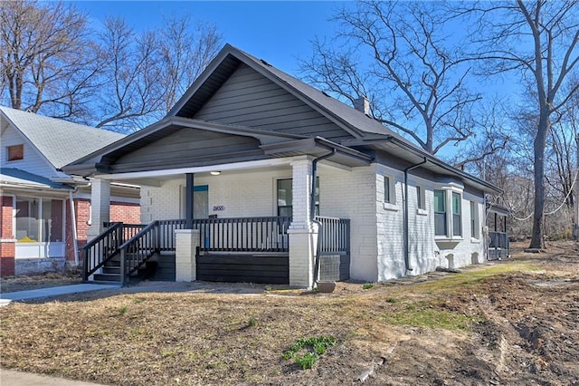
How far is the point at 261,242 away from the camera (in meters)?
12.7

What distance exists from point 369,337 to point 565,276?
958 centimetres

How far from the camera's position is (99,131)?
82.6 ft

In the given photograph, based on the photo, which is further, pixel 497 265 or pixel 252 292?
pixel 497 265

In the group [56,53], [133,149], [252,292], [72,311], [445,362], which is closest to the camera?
[445,362]

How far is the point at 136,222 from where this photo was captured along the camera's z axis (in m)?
22.2

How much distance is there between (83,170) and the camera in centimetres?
1448

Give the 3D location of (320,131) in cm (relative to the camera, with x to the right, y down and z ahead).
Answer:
(84, -164, 1361)

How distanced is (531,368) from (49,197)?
1763 centimetres

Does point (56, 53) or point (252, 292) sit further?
point (56, 53)

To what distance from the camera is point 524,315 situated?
26.9 ft

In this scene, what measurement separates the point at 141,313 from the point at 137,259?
5.84 metres

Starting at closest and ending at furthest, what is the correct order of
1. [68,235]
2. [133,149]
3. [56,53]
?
[133,149]
[68,235]
[56,53]

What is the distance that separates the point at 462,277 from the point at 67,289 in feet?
33.2

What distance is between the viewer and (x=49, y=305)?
30.9 feet

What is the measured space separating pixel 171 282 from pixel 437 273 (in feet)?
27.5

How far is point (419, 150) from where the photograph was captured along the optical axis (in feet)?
49.9

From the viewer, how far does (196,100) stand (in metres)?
16.0

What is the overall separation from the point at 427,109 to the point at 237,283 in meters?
29.7

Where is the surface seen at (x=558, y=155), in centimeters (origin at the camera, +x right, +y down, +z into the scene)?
(2447, -341, 4600)

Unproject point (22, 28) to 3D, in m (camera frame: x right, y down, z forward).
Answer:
(-16.45, -10.10, 31.12)

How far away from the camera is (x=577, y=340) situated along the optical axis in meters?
6.75

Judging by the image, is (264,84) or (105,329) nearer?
(105,329)
